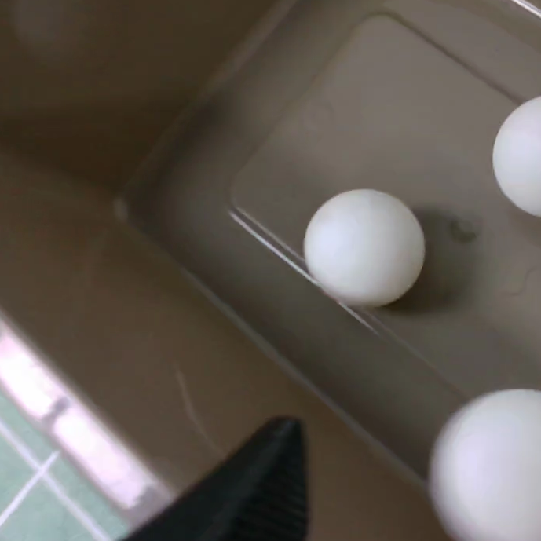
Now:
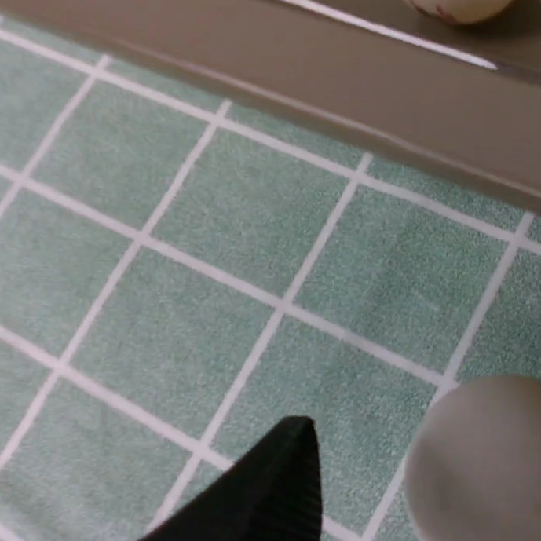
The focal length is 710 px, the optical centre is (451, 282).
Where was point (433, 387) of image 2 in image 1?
hidden
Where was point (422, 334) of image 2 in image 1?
hidden
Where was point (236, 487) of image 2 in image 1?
on the gripper
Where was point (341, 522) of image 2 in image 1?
out of view
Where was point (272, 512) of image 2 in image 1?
on the gripper
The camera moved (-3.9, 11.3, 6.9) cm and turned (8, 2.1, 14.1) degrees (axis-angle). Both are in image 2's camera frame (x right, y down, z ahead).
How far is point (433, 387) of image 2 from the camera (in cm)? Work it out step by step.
In image 1: hidden, so can't triangulate
Estimated depth ≈ 18.9 cm
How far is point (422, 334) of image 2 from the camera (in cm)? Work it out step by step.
In image 1: hidden, so can't triangulate
Estimated depth ≈ 19.5 cm
